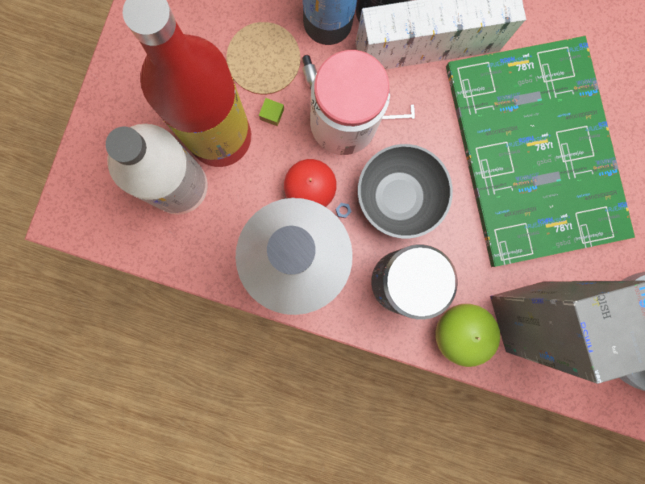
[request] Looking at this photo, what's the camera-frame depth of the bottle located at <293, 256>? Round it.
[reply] 34 cm
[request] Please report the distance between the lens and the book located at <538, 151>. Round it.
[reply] 65 cm
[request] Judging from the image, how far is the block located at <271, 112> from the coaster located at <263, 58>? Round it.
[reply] 7 cm
